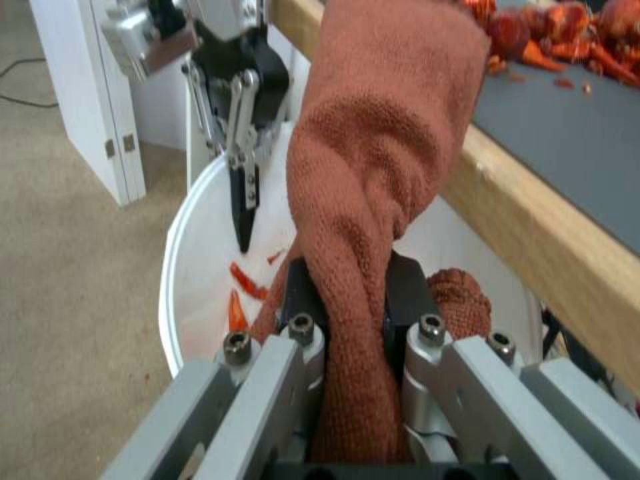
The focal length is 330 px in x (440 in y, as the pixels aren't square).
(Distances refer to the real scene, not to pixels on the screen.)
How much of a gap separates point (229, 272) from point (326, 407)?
217 mm

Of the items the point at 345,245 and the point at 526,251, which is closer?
the point at 345,245

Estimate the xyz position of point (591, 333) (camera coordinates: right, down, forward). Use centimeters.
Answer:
(11.8, 3.0, 14.1)

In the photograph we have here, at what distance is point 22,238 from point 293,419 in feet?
4.60

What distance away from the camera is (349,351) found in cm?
9.0

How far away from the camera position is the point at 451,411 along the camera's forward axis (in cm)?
7.9

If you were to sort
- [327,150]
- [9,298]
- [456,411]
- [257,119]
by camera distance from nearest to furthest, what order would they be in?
[456,411] → [327,150] → [257,119] → [9,298]

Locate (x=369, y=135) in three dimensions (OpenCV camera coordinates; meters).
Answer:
(0.017, -0.028, 0.115)

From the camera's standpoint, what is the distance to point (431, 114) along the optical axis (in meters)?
0.12

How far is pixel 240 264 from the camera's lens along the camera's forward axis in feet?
0.99

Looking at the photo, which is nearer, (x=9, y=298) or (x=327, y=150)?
(x=327, y=150)

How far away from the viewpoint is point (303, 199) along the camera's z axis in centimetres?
10.6

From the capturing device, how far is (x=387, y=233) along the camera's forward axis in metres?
0.12

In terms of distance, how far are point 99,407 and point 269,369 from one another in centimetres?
89.6

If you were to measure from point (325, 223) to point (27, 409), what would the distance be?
1.00 meters

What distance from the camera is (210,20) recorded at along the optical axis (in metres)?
0.22

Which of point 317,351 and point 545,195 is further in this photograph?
point 545,195

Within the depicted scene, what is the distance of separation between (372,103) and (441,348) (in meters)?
0.06

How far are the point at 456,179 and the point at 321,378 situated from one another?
4.89 inches

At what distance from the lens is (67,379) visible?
0.80m

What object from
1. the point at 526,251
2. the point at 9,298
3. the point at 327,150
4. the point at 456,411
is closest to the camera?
the point at 456,411

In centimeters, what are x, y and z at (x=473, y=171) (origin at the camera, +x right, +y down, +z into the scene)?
(7.9, -2.7, 16.7)

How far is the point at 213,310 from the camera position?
0.27 metres
